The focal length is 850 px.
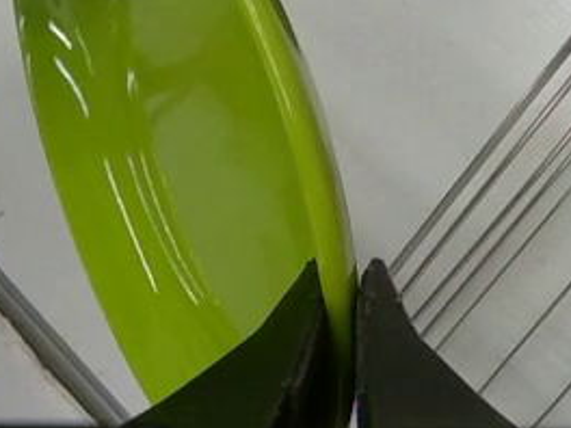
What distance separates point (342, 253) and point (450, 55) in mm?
354

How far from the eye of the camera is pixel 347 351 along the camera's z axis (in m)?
0.101

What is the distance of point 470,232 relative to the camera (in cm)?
44.9

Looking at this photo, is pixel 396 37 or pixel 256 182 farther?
pixel 396 37

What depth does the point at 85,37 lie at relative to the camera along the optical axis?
226 mm

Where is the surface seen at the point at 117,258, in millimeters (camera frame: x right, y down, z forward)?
(-45, 12, 239)

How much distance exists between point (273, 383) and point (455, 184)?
37.4cm

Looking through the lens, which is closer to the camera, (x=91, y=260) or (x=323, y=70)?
(x=91, y=260)

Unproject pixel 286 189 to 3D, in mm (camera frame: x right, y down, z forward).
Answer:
(1, -5, 179)

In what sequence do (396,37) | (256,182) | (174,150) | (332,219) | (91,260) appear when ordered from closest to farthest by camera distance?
(332,219) < (256,182) < (174,150) < (91,260) < (396,37)

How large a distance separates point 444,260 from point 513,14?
0.453 feet

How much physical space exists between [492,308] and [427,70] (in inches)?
5.31

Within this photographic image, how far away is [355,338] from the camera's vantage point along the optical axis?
0.344ft

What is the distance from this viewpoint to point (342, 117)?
0.485 metres

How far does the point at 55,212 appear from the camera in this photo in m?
0.575

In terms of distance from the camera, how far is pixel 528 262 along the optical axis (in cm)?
43.4

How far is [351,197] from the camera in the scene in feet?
1.576

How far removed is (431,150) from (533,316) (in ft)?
0.344

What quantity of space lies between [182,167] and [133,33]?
0.115 ft

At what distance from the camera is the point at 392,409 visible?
0.082 m

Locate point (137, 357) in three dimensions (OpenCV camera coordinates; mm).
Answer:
(-38, 38, 231)

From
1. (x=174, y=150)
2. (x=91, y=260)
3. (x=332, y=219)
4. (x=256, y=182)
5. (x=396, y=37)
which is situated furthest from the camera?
(x=396, y=37)

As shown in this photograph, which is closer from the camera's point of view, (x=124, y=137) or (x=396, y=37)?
(x=124, y=137)
